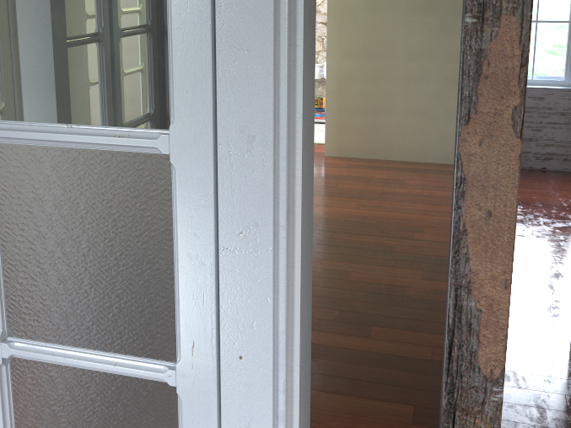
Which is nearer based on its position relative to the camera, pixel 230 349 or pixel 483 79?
pixel 483 79

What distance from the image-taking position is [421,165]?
748 cm

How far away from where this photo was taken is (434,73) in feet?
24.0

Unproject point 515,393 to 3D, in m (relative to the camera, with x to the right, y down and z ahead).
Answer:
(1.04, 0.81, 3.57)

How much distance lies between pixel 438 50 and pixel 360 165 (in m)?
1.34

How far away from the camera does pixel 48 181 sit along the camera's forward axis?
1.33m

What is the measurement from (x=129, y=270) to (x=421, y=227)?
4.56m

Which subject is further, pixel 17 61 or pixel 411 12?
pixel 411 12

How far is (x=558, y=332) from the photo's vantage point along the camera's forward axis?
4.15 m

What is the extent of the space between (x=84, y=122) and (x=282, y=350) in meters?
0.52

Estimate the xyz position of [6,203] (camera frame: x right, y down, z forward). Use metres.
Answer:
(-0.52, -0.02, 1.36)

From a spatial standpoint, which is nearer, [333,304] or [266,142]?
[266,142]

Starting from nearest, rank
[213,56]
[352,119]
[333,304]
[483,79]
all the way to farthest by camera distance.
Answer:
[483,79], [213,56], [333,304], [352,119]

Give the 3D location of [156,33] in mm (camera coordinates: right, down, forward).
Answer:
(-211, -296, 1192)

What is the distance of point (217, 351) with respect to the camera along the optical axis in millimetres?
1332

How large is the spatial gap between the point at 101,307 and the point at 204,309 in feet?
0.69

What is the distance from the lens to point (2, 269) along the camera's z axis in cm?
141

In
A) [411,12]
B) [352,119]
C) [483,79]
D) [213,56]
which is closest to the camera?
[483,79]

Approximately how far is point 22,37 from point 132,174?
0.31 m

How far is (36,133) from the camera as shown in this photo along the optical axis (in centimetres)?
128

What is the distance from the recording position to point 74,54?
1237 mm

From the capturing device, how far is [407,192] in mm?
6589

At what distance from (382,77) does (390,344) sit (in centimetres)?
403
